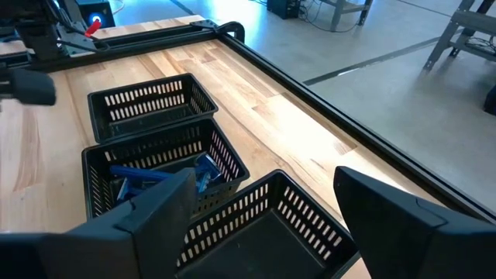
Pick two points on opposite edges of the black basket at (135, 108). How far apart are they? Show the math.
Real size ≈ 15.5 cm
Edge pixels: (91, 119), (205, 90)
Size in the image = √((205 - 91)² + (119 - 90)²) = 118 px
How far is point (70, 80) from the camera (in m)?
0.47
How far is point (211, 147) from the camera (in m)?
0.34
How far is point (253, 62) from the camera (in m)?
0.56
